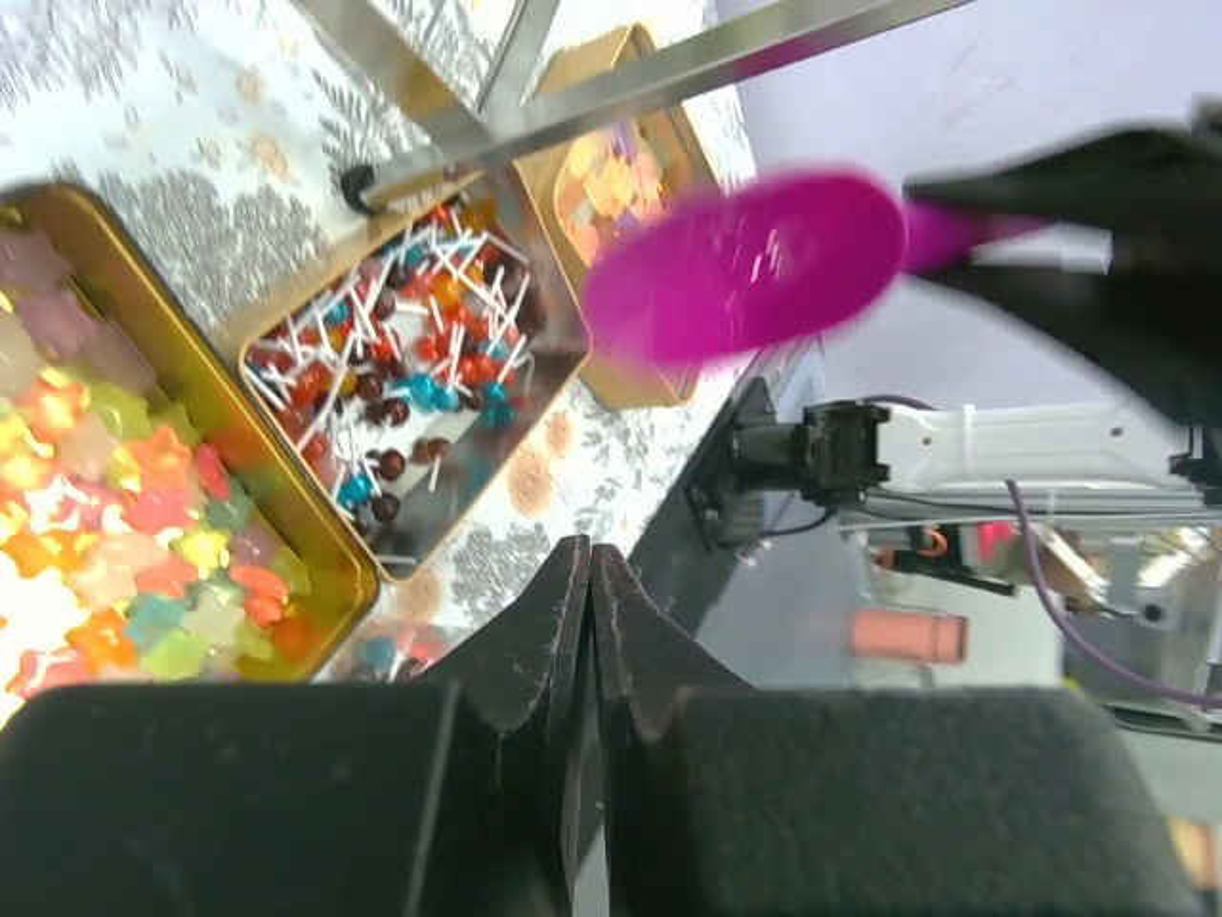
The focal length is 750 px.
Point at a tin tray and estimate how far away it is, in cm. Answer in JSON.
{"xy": [121, 285], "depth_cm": 23.3}
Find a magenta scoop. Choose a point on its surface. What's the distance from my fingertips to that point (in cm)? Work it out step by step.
Where the fingertips would meet: pixel (589, 556), depth: about 14.9 cm
Magenta scoop: pixel (760, 266), depth: about 23.2 cm
Ahead = object depth - fingertip depth = 23.2 - 14.9 = 8.3 cm
Right of the fingertips: about 5.2 cm
Down from the fingertips: about -8.0 cm
Straight-line distance = sqrt(ahead^2 + right^2 + down^2) = sqrt(8.3^2 + 5.2^2 + (-8.0)^2) = 12.6 cm
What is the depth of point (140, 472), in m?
0.253
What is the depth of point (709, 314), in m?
0.235
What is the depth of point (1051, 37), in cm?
63.5
